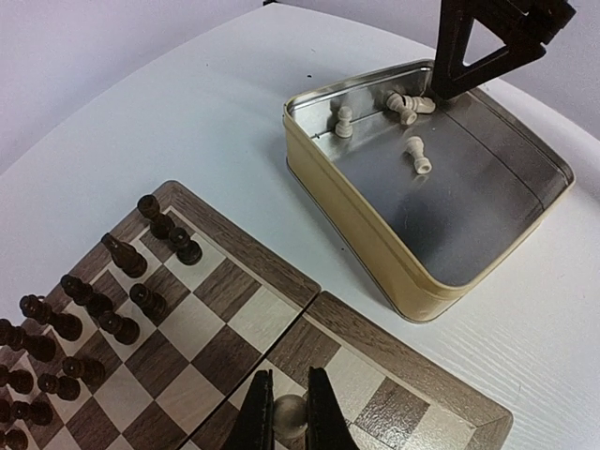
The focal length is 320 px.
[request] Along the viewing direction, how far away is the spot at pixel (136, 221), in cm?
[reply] About 21.4 cm from the camera.
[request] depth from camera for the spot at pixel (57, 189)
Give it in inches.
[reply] Estimated at 10.7 in.
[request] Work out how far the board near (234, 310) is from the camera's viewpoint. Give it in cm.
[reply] I'd estimate 17.5 cm.
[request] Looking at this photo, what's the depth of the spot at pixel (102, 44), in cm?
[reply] Looks like 35.3 cm.
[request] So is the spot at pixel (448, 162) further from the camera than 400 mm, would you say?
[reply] no
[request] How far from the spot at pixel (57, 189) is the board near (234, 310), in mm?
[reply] I get 246 mm.
